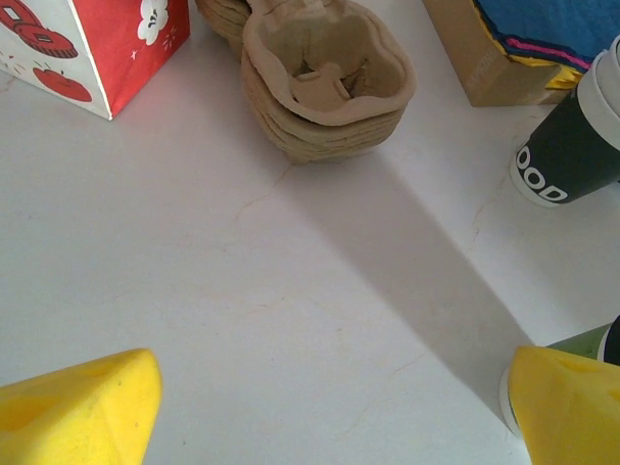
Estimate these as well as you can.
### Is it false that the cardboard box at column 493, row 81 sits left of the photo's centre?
yes

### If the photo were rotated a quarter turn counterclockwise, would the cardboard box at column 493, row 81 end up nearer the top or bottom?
top

